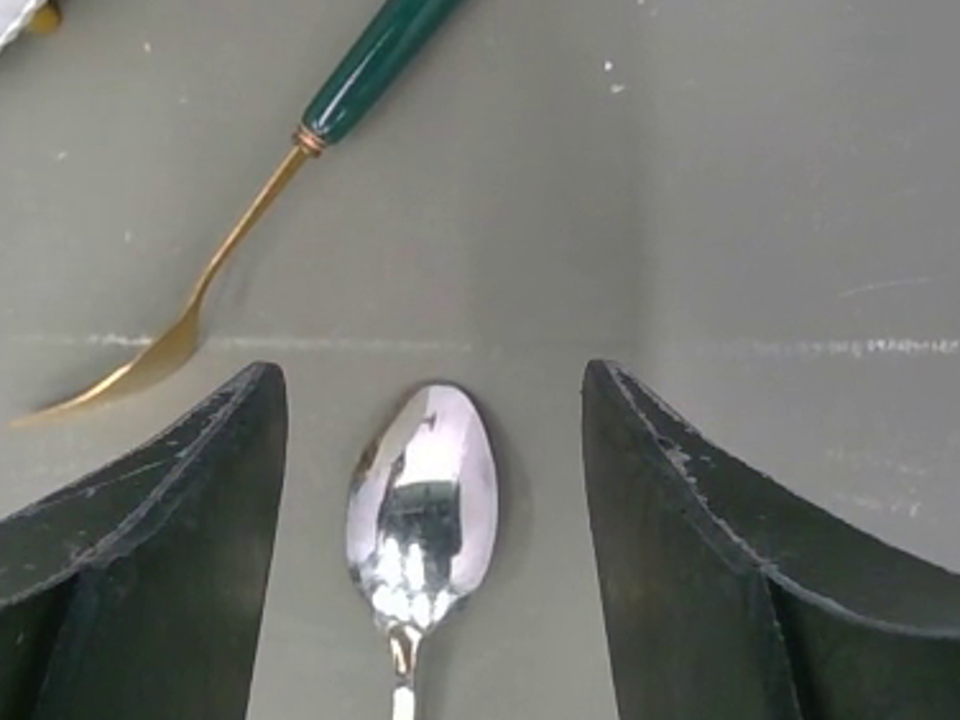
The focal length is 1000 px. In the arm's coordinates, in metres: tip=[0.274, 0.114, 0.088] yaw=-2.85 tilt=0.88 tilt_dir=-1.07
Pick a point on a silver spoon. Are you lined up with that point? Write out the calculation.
Silver spoon: pixel (420, 532)
Where the gripper would land, going straight down: (518, 332)
Gap right in the picture ≈ -0.021 m
Gap up in the picture ≈ -0.045 m
Picture right, in the arm's axes = (cos(yaw), sin(yaw)) = (cos(-2.85), sin(-2.85)) = (-0.958, -0.287)
Picture up, in the arm's axes = (-sin(yaw), cos(yaw)) = (0.287, -0.958)
Move = gap right · picture right + gap up · picture up = -0.021 · (-0.958, -0.287) + (-0.045) · (0.287, -0.958) = (0.007, 0.049) m
Goal = tip + move = (0.274, 0.114) + (0.007, 0.049) = (0.281, 0.163) m
Length of the move = √(0.007² + 0.049²) = 0.049 m
Lined up (within 0.02 m)? 0.049 ≥ 0.02, so no
